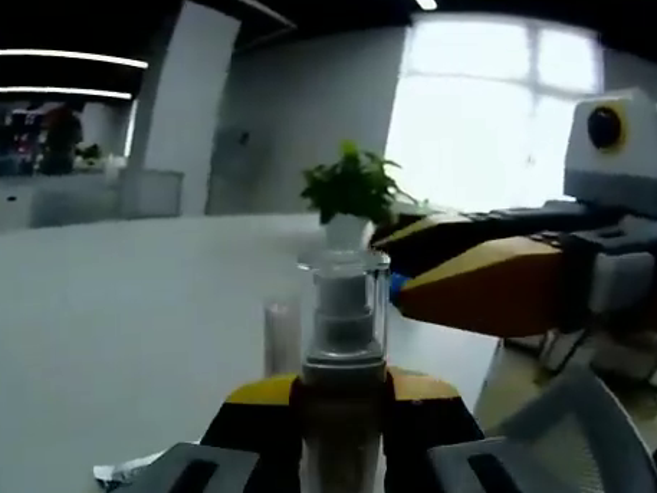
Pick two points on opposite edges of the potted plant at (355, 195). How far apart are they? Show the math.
Real span ≈ 25.5 cm
Opposite edges: (332, 164), (377, 224)
Span in the image = √((377 − 332)² + (224 − 164)²) = 75 px
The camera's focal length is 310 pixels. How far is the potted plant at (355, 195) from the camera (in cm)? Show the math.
Depth = focal length × real span ÷ span in the image = 310 × 25.5 ÷ 75 = 105.4 cm
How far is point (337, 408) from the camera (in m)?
0.086
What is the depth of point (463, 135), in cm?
205.8
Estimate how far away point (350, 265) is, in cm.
8.6
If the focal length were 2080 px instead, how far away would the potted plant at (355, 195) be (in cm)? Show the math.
Depth = focal length × real span ÷ span in the image = 2080 × 25.5 ÷ 75 = 707.2 cm
